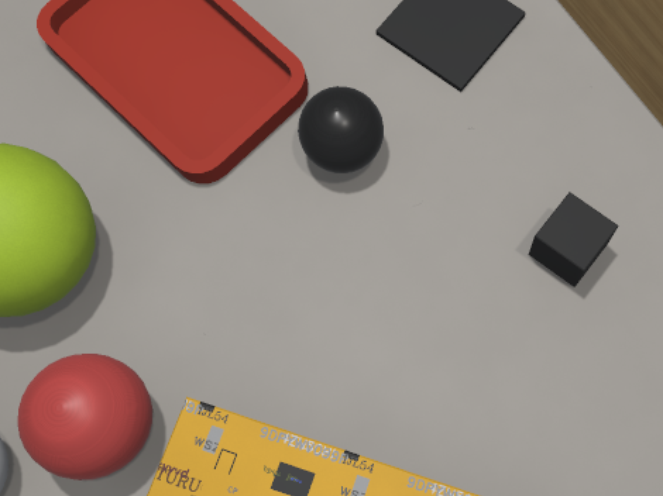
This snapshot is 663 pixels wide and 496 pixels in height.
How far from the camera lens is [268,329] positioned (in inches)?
16.53

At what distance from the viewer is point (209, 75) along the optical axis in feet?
1.530

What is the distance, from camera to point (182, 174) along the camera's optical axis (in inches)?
17.60

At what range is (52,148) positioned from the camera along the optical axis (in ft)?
1.530

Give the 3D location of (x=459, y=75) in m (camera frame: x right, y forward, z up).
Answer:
(0.068, 0.448, 0.092)

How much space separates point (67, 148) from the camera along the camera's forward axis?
0.465 m

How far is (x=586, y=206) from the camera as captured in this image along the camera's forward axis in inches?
15.39

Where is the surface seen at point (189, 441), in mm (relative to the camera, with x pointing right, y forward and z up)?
(-62, 372, -86)

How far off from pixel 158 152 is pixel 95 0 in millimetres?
100

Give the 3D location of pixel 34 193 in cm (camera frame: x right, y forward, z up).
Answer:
(-12.9, 38.4, 2.3)

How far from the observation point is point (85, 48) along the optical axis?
1.576ft

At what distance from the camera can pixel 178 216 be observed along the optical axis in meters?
0.445

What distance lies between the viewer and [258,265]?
1.415 ft
